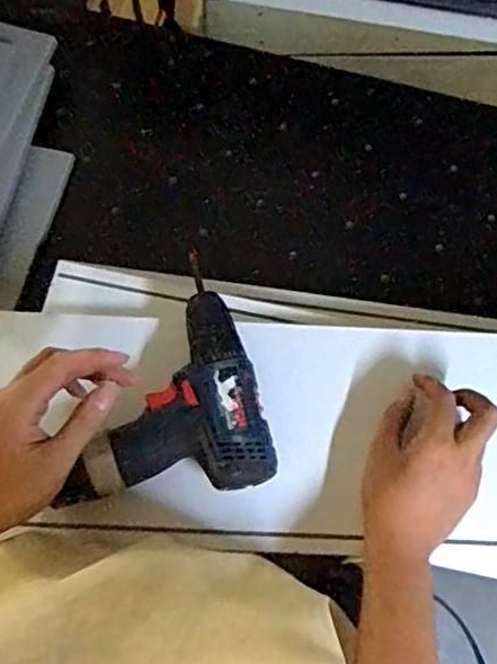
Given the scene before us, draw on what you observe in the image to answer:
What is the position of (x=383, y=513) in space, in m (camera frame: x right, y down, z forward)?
(0.106, 0.140, 0.519)

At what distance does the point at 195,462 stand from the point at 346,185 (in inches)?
13.54

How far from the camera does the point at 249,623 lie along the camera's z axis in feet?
1.535

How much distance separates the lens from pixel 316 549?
56.1 cm

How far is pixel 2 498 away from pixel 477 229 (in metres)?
0.538

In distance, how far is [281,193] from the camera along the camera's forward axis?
2.357 ft

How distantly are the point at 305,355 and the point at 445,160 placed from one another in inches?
11.89

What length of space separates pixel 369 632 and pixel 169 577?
14.8cm

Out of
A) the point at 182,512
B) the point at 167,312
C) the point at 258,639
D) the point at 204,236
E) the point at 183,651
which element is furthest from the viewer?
the point at 204,236

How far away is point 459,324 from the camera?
0.625m

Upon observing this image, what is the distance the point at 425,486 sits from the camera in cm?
51.6

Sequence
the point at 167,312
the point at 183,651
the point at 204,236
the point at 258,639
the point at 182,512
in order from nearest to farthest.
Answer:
the point at 183,651 → the point at 258,639 → the point at 182,512 → the point at 167,312 → the point at 204,236

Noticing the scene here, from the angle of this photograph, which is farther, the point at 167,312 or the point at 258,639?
the point at 167,312

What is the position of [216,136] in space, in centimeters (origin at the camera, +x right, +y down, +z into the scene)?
(-3.6, -22.5, 74.3)

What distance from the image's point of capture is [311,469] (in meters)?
0.574

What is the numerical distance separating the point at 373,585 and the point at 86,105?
564 mm

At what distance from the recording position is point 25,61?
2.330 feet

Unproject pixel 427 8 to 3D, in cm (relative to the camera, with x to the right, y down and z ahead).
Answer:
(16.8, -30.3, 58.6)

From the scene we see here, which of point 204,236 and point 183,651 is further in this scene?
point 204,236

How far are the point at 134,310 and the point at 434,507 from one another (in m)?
0.318

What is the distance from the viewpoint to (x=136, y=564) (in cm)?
44.8

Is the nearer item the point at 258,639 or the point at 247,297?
the point at 258,639

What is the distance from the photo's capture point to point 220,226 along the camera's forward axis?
0.709 m
